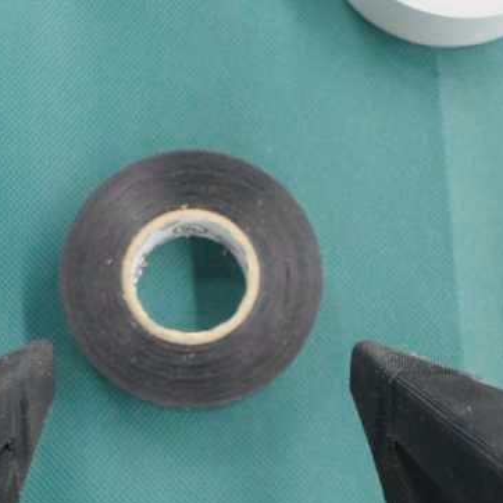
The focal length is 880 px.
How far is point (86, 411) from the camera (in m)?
0.247
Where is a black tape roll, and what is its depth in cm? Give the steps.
Position in the image: (172, 195)
Opposite edges: (61, 279), (321, 279)
Apparent size = 321 − 61 = 260 px
Actual size ≈ 6.9 cm
Distance from the camera = focal length × actual size / apparent size = 880 × 6.9 / 260 = 23.4 cm
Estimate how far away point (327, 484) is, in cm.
24.3
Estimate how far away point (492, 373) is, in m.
0.247
